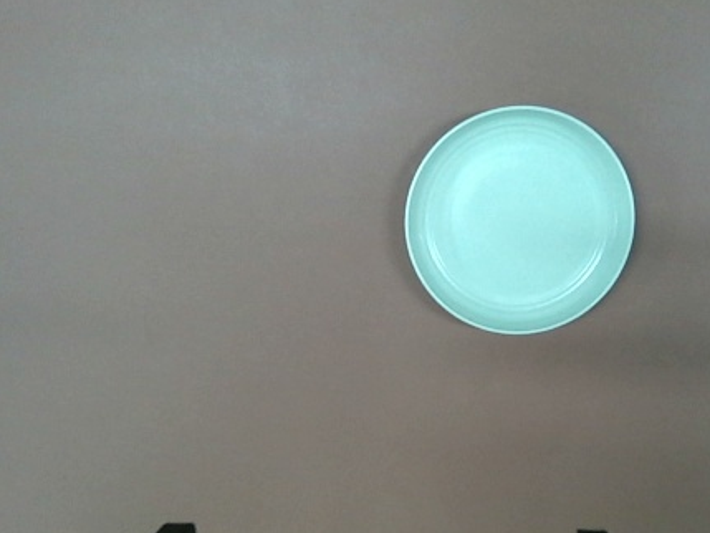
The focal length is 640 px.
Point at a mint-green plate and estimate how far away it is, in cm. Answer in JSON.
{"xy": [518, 220], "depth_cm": 58.2}
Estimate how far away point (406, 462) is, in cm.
65.6
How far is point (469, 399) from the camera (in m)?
0.634
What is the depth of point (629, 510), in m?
0.657
